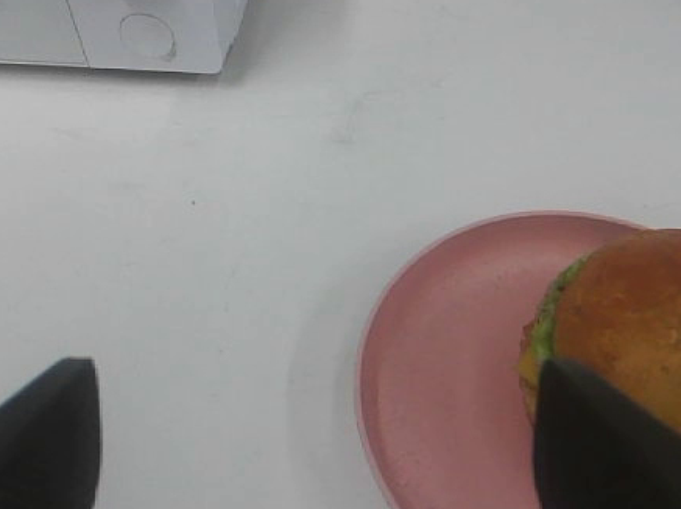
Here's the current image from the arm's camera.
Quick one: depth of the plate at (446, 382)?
Around 37.5cm
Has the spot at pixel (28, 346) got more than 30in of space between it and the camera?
No
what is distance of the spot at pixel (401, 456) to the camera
Around 35.1cm
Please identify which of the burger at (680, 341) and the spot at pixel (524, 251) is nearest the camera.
The burger at (680, 341)
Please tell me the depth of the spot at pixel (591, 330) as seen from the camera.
Around 30.3cm
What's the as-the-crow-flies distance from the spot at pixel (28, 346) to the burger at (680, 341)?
Around 30.5cm
